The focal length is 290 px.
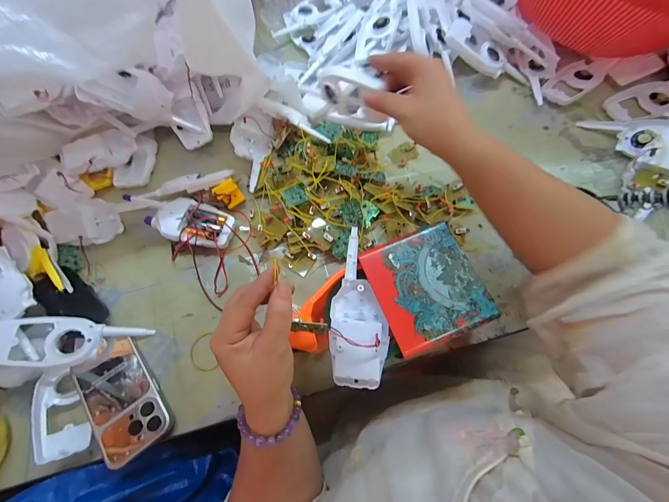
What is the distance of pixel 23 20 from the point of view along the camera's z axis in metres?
0.251

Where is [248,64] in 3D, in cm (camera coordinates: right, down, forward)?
(-10.5, -22.7, 35.0)

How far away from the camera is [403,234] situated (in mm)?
413

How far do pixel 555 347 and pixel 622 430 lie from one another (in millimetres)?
98

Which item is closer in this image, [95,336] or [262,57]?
[95,336]

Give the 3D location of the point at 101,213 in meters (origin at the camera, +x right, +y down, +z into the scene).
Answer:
(-0.365, -0.058, 0.452)

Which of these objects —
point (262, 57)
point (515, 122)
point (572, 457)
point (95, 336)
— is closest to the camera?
point (572, 457)

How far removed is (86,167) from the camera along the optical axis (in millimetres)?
438

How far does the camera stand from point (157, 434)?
33.4 centimetres

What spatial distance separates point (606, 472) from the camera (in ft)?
0.608

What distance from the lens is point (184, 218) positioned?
412 millimetres

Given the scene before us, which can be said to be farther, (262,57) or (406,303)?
(262,57)

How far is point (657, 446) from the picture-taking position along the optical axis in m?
0.172

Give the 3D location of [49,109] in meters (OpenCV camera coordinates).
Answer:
(-0.422, -0.210, 0.426)

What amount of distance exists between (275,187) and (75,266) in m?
0.316

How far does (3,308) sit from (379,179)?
19.62 inches

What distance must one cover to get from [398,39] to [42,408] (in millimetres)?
721

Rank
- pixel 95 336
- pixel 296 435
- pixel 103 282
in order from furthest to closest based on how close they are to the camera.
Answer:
1. pixel 103 282
2. pixel 95 336
3. pixel 296 435

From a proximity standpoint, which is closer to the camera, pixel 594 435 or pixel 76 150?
pixel 594 435

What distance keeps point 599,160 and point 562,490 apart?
45.6 centimetres

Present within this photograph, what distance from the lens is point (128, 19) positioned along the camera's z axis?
0.846 feet

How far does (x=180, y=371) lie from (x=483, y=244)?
446mm

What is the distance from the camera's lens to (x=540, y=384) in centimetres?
37.9
